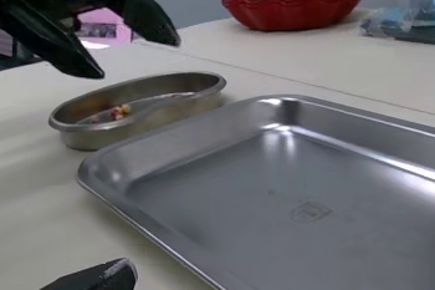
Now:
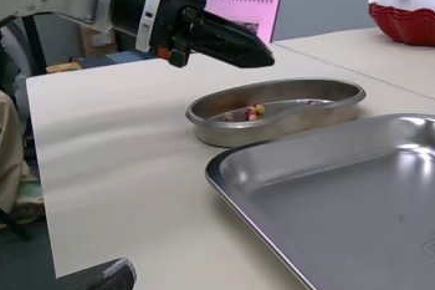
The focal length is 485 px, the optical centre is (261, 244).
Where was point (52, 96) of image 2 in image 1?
out of view
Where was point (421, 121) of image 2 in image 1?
[280, 101]
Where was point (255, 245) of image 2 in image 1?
[138, 239]
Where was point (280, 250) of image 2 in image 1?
[160, 239]
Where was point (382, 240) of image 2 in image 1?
[257, 215]
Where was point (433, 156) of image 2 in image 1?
[294, 132]
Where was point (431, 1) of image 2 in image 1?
out of view
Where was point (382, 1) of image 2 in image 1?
out of view
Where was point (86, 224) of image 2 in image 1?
out of view
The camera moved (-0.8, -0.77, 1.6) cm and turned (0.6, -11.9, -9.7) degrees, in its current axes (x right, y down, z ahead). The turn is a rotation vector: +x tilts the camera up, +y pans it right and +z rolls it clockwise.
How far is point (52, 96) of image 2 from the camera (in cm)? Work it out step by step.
Same point in image 1: out of view, so can't triangulate
Depth ≈ 61.8 cm
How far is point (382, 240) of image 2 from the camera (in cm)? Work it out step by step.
Same point in image 1: (257, 215)
Lens distortion: small
With the camera's turn undone = (257, 215) rotated by (-0.6, 11.9, 9.7) degrees = (363, 228)
Shift in x = 363 - 382 = -19 px
Pixels from centre = 363 - 261 = 102 px
Depth = (focal length * move right - pixels from centre * move ahead) / shift = (485 * (-0.8) - 102 * 1.6) / (-19) = (-388 - 163.2) / (-19) = -551.2 / (-19) = 29.0 cm
